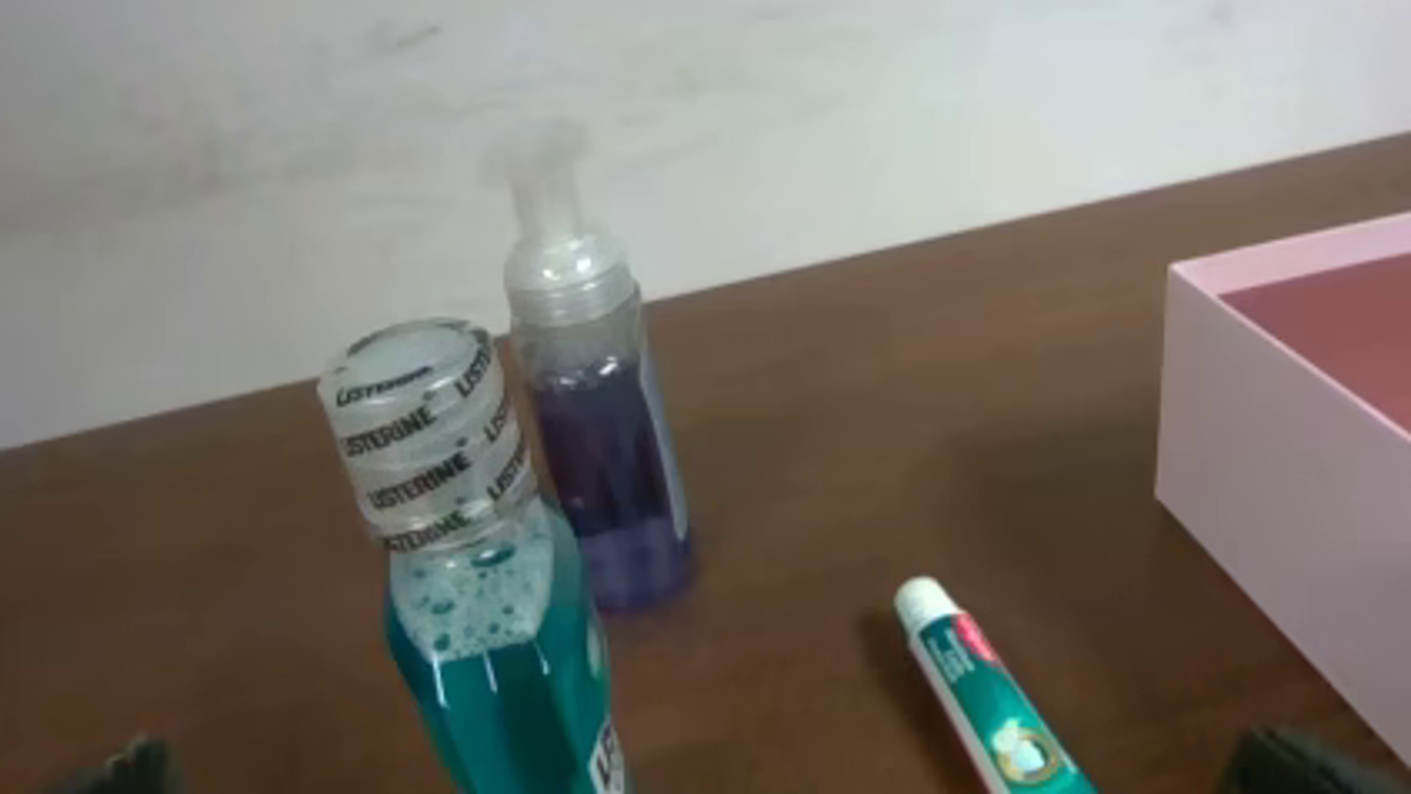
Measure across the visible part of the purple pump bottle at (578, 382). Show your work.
True size ≈ 4.2 cm
Edges: (528, 393), (653, 367)
Apparent size = √((653 − 528)² + (393 − 367)²) = 128 px
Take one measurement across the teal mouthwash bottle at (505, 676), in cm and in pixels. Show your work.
True size ≈ 3.6 cm
Edges: (416, 703), (605, 647)
Apparent size = √((605 − 416)² + (703 − 647)²) = 197 px
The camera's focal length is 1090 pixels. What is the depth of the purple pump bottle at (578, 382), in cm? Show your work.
Depth = focal length × true size ÷ apparent size = 1090 × 4.2 ÷ 128 = 35.8 cm
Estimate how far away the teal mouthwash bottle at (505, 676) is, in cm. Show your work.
Depth = focal length × true size ÷ apparent size = 1090 × 3.6 ÷ 197 = 19.9 cm
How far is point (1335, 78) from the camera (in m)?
0.642
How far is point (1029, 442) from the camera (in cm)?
43.8
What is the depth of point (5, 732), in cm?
38.7
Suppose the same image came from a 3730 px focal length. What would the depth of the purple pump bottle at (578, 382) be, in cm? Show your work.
Depth = focal length × true size ÷ apparent size = 3730 × 4.2 ÷ 128 = 122.4 cm
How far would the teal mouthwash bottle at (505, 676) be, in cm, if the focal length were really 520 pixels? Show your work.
Depth = focal length × true size ÷ apparent size = 520 × 3.6 ÷ 197 = 9.5 cm
